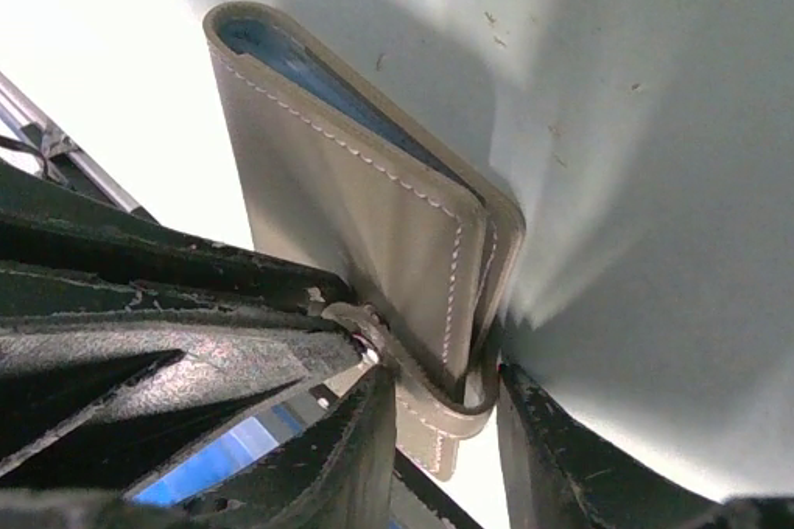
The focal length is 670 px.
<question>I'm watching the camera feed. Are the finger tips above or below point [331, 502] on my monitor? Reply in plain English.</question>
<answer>In the photo, the finger tips are above point [331, 502].</answer>
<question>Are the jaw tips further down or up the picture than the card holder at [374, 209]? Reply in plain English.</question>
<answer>In the picture, the jaw tips appear further down.</answer>
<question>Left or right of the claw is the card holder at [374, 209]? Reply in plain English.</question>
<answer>I'm going with left.</answer>
